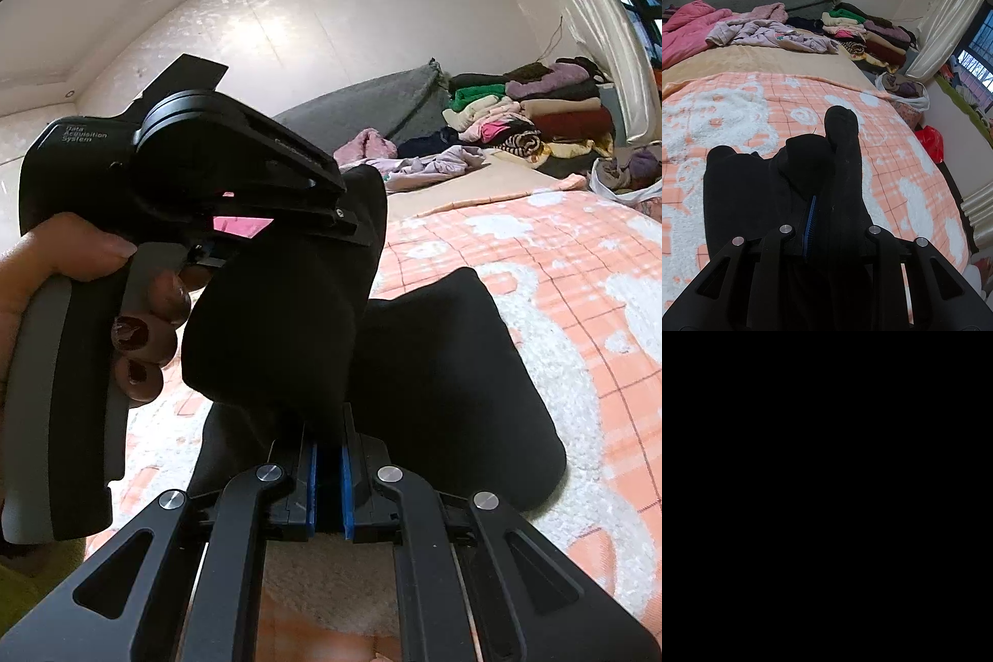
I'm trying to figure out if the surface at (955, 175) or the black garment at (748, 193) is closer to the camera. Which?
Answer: black garment at (748, 193)
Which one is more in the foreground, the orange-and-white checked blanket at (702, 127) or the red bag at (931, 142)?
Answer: orange-and-white checked blanket
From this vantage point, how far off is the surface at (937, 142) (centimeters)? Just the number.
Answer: 115.9
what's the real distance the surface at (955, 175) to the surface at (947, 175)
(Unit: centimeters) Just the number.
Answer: 9.2
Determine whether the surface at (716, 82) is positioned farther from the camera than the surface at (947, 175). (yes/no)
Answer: no
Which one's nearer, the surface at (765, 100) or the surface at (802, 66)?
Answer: surface at (765, 100)
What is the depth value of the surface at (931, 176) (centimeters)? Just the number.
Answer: 38.0
